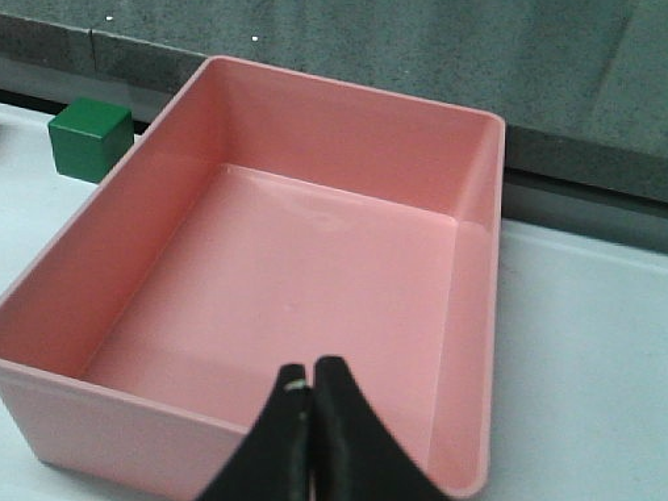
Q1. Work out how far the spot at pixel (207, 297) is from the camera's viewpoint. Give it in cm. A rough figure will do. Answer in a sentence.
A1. In camera coordinates, the spot at pixel (207, 297) has a depth of 46 cm.

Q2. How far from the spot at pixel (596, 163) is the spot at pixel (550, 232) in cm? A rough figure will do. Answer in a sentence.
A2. The segment joining the spot at pixel (550, 232) and the spot at pixel (596, 163) has a length of 8 cm.

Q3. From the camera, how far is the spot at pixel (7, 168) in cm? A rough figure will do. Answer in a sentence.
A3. The spot at pixel (7, 168) appears at a camera distance of 54 cm.

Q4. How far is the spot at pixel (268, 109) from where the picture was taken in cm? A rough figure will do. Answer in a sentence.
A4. The camera sees the spot at pixel (268, 109) at a depth of 53 cm.

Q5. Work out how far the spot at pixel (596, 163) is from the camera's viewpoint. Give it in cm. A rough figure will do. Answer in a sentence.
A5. The z-distance from the camera to the spot at pixel (596, 163) is 52 cm.

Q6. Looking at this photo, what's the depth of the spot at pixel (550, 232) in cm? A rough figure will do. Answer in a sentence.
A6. The distance from the camera to the spot at pixel (550, 232) is 57 cm.

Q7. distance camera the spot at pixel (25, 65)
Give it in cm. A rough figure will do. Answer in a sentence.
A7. In this image, the depth of the spot at pixel (25, 65) is roughly 57 cm.

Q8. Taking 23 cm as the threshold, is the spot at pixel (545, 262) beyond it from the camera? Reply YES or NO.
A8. YES

